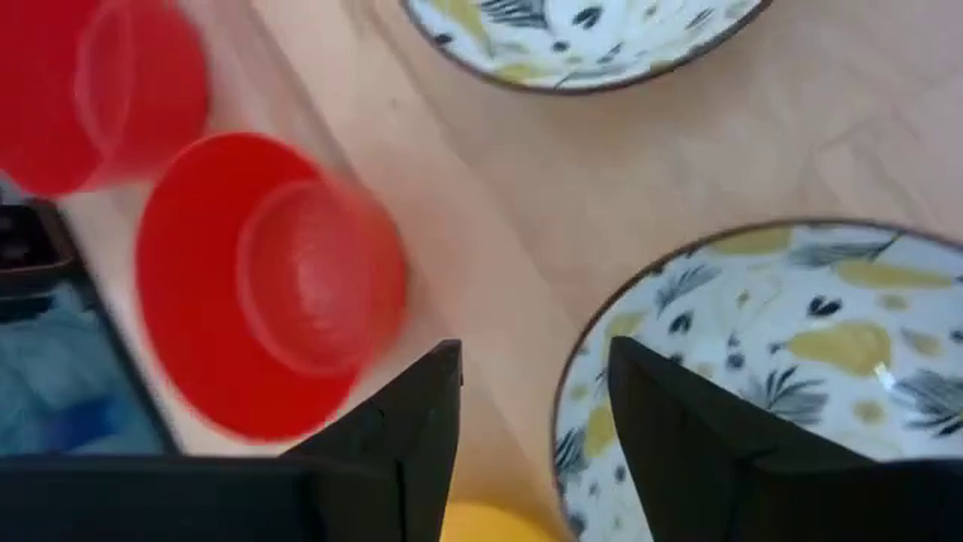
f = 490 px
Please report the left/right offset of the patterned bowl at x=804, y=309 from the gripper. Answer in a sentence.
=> That's 93 millimeters to the right.
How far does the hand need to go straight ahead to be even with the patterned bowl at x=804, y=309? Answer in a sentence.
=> The patterned bowl at x=804, y=309 is 47 millimeters ahead.
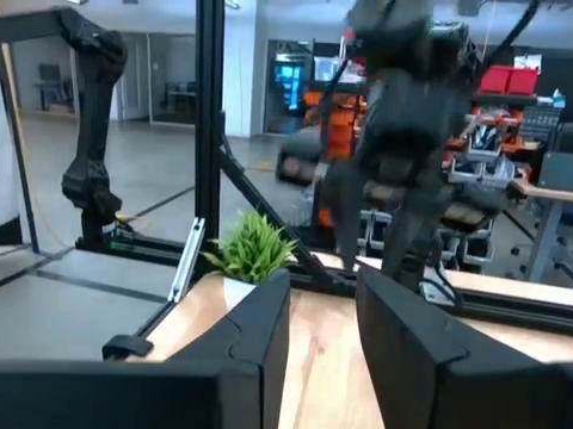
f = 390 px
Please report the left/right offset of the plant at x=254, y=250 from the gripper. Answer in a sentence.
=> That's 50 millimeters to the left.
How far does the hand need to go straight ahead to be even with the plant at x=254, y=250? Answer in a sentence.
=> The plant at x=254, y=250 is 392 millimeters ahead.
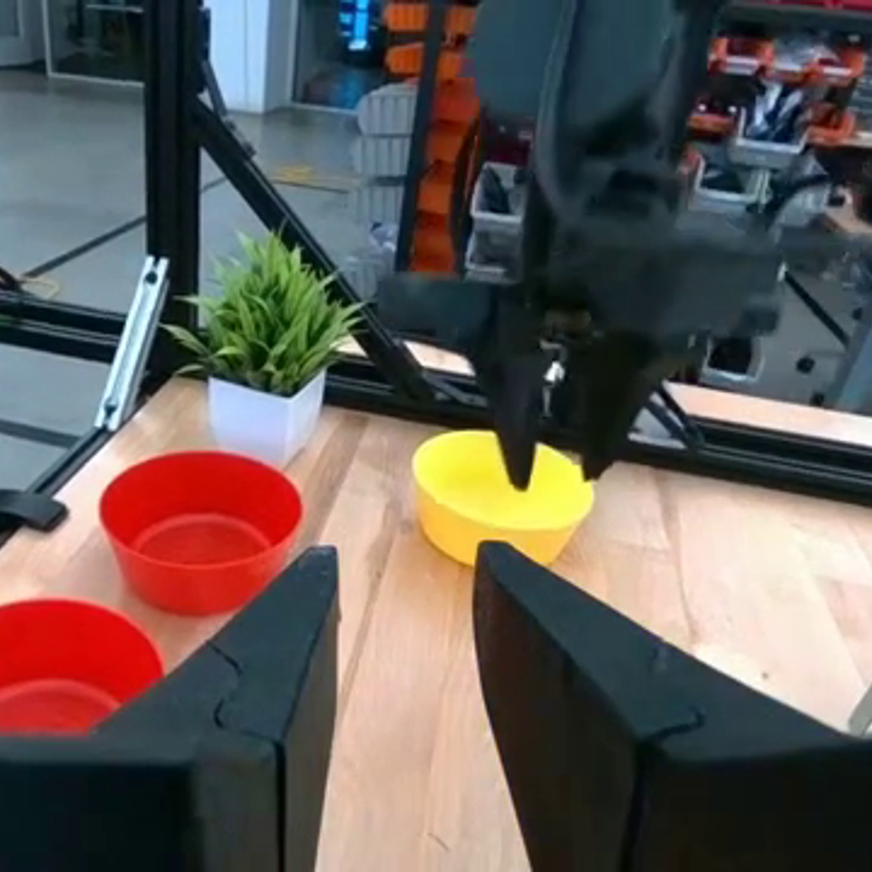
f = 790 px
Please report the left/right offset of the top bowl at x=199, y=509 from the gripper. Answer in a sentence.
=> That's 94 millimeters to the left.
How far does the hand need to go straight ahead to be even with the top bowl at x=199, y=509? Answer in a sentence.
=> The top bowl at x=199, y=509 is 375 millimeters ahead.
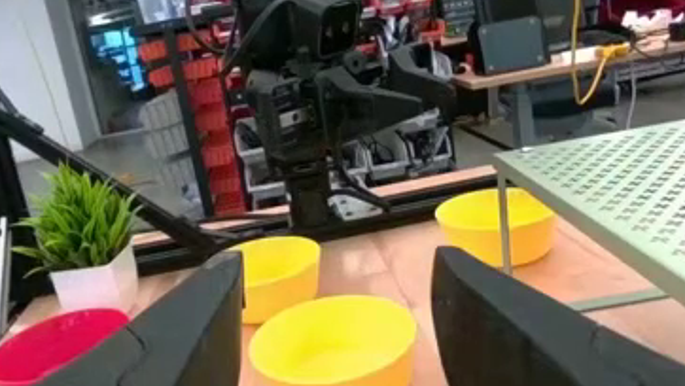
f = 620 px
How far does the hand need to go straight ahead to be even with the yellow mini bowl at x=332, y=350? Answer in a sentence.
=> The yellow mini bowl at x=332, y=350 is 293 millimeters ahead.
